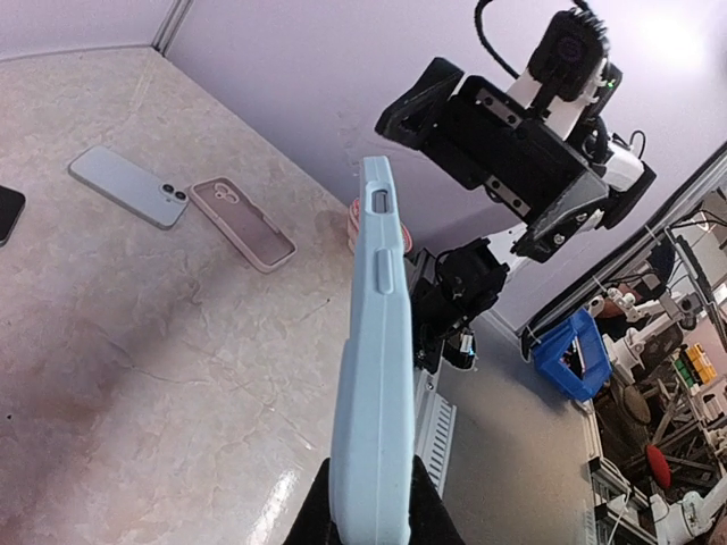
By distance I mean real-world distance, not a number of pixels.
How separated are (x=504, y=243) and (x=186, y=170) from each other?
17.42 inches

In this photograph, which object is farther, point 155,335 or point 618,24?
point 618,24

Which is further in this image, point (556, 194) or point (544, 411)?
point (544, 411)

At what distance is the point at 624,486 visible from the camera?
0.62m

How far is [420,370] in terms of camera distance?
20.52 inches

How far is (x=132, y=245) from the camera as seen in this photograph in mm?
361

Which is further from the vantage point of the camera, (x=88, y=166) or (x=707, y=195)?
(x=707, y=195)

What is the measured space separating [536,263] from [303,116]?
0.54 meters

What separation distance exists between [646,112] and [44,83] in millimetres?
969

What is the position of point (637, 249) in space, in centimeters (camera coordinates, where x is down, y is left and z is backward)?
(-4.6, -52.0, -64.3)

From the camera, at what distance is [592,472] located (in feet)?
2.06

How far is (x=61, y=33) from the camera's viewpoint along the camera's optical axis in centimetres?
46.0

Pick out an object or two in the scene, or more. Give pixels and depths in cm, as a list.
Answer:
- empty pink case (242, 221): 49.0 cm

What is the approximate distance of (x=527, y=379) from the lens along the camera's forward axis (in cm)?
70.6

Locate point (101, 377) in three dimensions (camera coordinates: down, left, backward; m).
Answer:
(0.082, 0.206, -0.261)

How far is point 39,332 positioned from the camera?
24.3 centimetres

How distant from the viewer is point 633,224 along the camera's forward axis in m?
0.64

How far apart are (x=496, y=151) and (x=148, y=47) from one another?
82.4 cm
